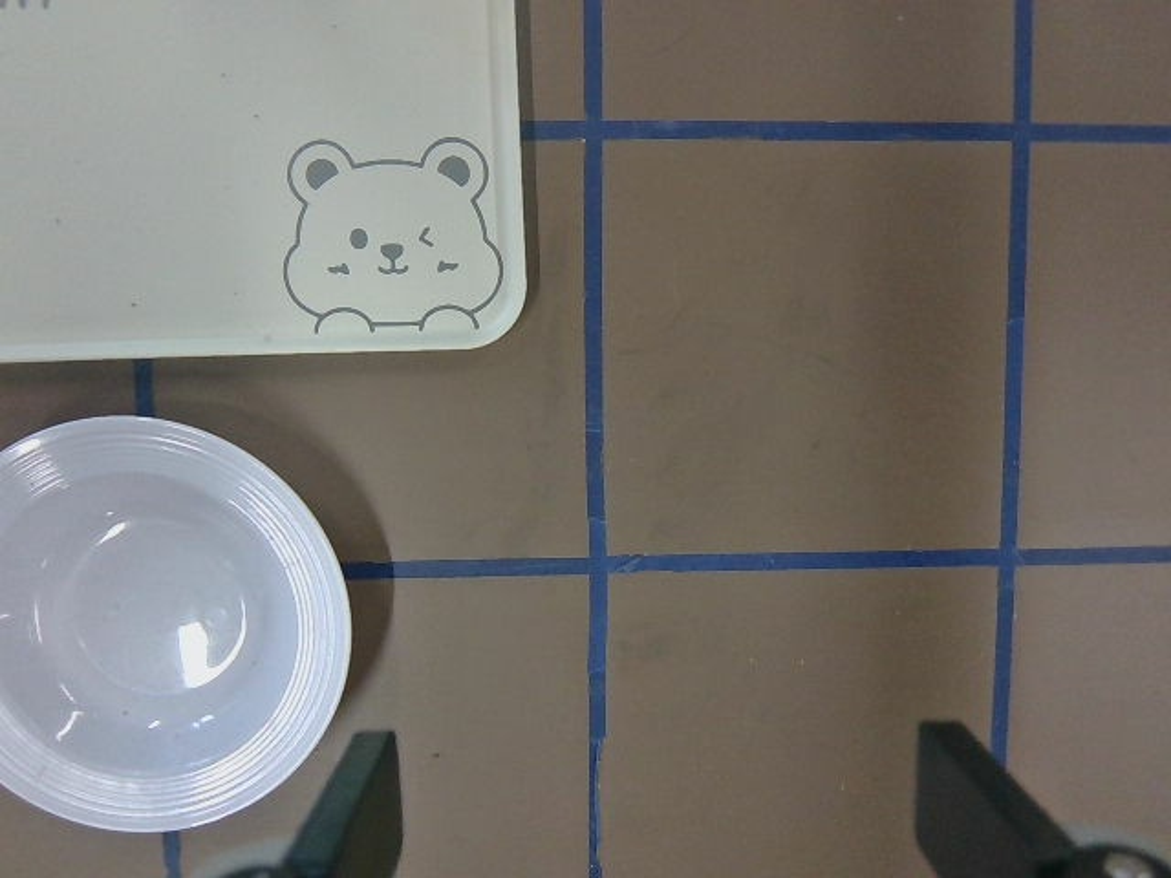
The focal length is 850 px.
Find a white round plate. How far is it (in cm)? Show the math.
Location: (176, 611)
Endpoints: (174, 423), (174, 827)
Apparent size = 827 − 423 = 404 px
Actual size ≈ 21.9 cm
Distance from the camera = focal length × actual size / apparent size = 850 × 21.9 / 404 = 46.1 cm
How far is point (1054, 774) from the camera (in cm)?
50.7
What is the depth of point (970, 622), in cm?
49.5
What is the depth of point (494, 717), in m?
0.488
